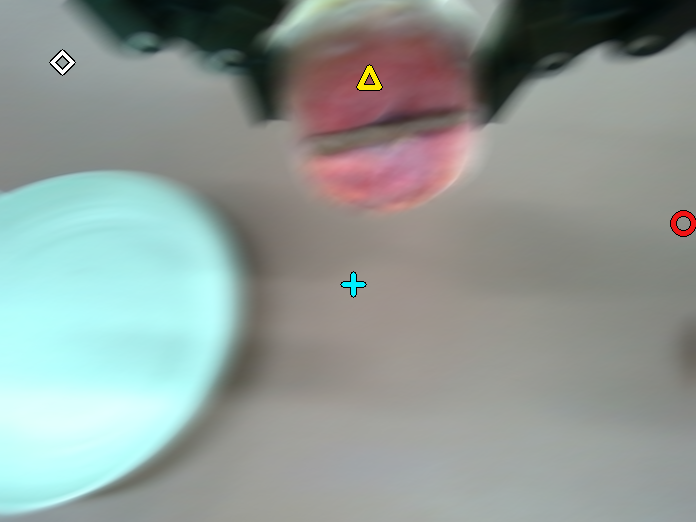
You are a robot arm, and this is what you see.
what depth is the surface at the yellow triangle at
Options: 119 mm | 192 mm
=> 119 mm
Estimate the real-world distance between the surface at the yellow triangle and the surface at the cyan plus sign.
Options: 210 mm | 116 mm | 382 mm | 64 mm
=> 210 mm
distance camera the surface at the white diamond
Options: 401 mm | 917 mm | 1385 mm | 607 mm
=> 401 mm
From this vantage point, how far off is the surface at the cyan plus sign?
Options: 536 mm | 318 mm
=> 318 mm
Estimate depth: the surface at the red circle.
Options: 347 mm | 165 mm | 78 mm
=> 347 mm
